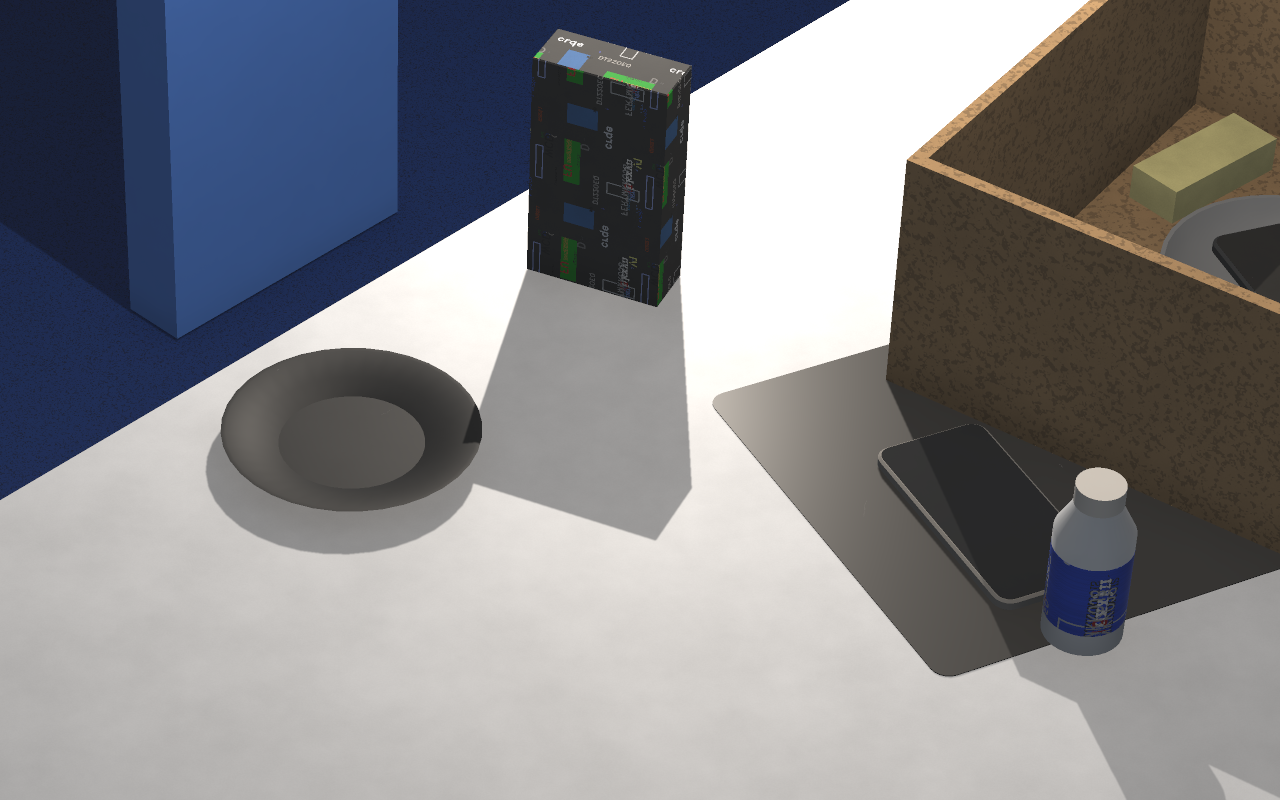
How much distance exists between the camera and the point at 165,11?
145.36 inches

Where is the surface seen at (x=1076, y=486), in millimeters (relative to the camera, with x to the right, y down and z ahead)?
(250, 50, 2419)

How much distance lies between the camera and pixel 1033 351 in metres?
2.584

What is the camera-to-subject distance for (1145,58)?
2808 millimetres

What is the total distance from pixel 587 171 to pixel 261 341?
50.72 inches

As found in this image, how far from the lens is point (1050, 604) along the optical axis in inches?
97.02

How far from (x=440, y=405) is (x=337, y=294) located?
1383 mm

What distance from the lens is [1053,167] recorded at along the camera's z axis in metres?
2.744

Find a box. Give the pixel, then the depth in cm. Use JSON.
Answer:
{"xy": [607, 166], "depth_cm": 267.0}

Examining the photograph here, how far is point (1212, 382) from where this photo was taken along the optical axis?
251.3 cm

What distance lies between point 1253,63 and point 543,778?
81.8cm

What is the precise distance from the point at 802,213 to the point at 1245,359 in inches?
16.43

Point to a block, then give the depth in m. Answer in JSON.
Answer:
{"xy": [1202, 167], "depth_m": 2.817}

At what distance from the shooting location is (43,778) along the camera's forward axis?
235.8 centimetres

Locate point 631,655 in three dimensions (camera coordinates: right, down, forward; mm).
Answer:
(-5, 149, 2457)

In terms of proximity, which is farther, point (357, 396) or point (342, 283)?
point (342, 283)

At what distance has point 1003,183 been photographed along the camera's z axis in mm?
2683

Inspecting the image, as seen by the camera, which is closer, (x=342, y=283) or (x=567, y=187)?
(x=567, y=187)
